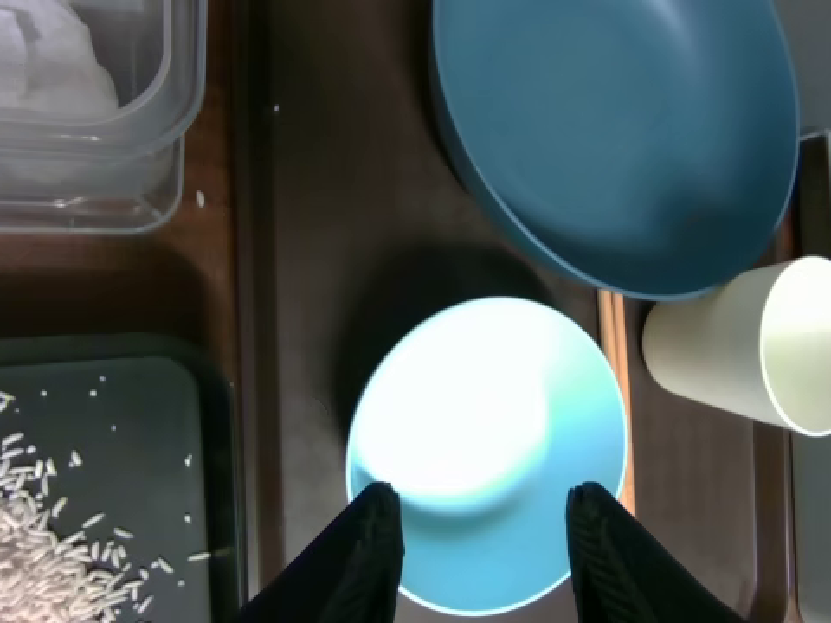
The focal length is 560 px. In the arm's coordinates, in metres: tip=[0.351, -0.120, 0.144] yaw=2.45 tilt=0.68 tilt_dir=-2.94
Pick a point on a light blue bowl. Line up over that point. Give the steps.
Light blue bowl: pixel (489, 421)
Going straight down, the gripper lands at: (311, 413)
Error right in the image ≈ 0.079 m
Error up in the image ≈ -0.006 m
Image right, in the arm's axes = (cos(yaw), sin(yaw)) = (cos(2.45), sin(2.45)) = (-0.770, 0.638)
Image up, in the arm's axes = (-sin(yaw), cos(yaw)) = (-0.638, -0.770)
Move = error right · image right + error up · image up = 0.079 · (-0.770, 0.638) + (-0.006) · (-0.638, -0.770) = (-0.057, 0.055) m
Goal = tip + move = (0.351, -0.120) + (-0.057, 0.055) = (0.294, -0.065) m
Distance to move = √((-0.057)² + 0.055²) = 0.079 m
Lined up before the move (within 0.02 m)? 0.079 ≥ 0.02, so no
